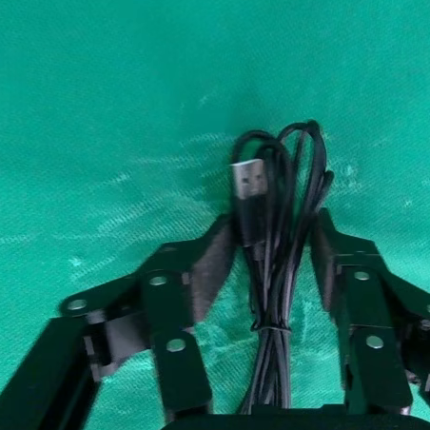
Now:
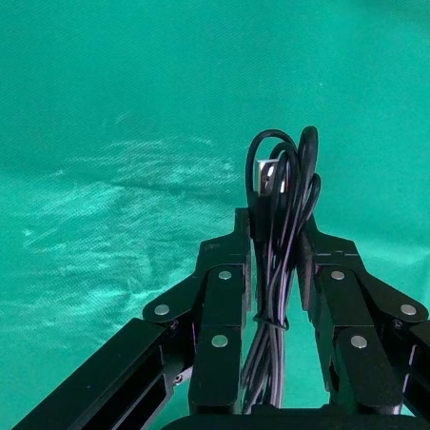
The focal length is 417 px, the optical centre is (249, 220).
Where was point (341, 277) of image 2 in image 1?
on the gripper
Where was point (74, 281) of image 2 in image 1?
hidden
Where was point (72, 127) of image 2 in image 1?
[139, 114]
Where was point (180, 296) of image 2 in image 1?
on the gripper
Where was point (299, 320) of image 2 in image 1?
hidden
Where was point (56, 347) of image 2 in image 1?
[114, 409]
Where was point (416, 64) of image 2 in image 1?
out of view
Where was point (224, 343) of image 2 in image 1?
on the gripper
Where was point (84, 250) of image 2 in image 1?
hidden
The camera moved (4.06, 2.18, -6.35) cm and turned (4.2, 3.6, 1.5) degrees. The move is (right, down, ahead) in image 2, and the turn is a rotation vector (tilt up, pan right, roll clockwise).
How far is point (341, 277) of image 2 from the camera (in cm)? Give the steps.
Same point in image 1: it moves with the camera, so can't triangulate
Estimated depth ~ 11.0 cm
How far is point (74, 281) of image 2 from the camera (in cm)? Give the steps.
Same point in image 1: hidden, so can't triangulate
Estimated depth ~ 21.8 cm
